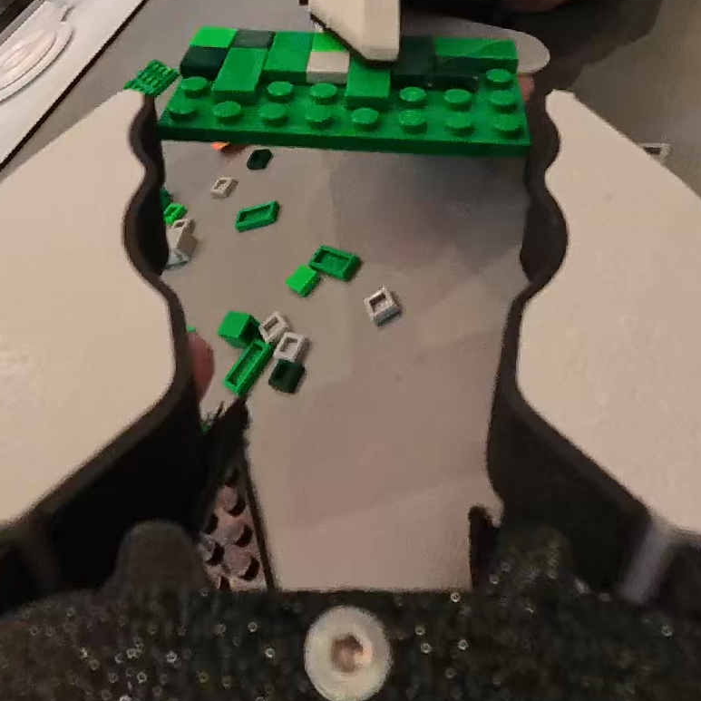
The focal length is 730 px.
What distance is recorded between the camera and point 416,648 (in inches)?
2.27

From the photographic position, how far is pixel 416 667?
0.057 metres

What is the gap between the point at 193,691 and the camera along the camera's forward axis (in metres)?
0.056

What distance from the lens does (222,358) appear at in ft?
0.748

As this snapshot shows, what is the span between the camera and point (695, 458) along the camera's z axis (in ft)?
0.236

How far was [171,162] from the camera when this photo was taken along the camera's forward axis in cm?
30.6

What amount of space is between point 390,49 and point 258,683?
10.2cm

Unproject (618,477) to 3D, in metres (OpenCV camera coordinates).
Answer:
(0.024, 0.009, 0.071)

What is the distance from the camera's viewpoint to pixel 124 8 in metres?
0.442

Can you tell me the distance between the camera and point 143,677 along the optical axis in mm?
56

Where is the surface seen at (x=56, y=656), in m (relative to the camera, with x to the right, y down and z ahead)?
(-0.020, 0.019, 0.057)

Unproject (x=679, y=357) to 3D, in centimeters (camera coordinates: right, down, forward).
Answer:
(3.4, -0.1, 7.9)

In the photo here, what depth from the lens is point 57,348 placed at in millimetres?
79
